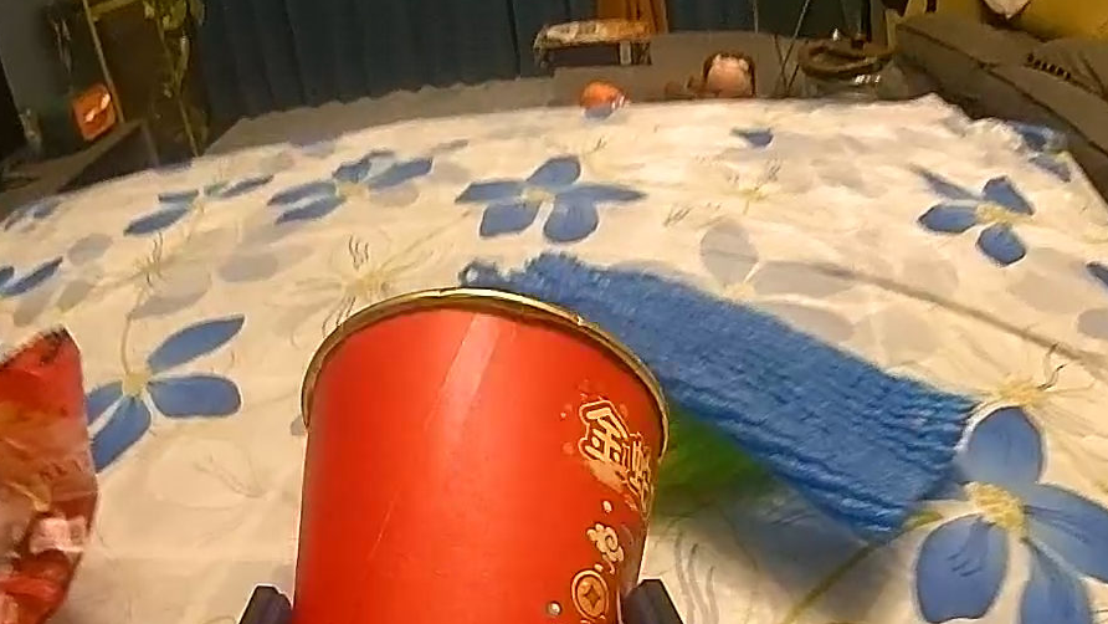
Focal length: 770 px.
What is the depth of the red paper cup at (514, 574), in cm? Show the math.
Actual size ≈ 5.3 cm
Opposite edges: (298, 558), (632, 583)
Apparent size = √((632 − 298)² + (583 − 558)²) = 335 px
Distance = focal length × actual size ÷ apparent size = 770 × 5.3 ÷ 335 = 12.2 cm
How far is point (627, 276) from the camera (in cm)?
26.6
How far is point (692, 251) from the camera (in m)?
0.328
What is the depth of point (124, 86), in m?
2.045
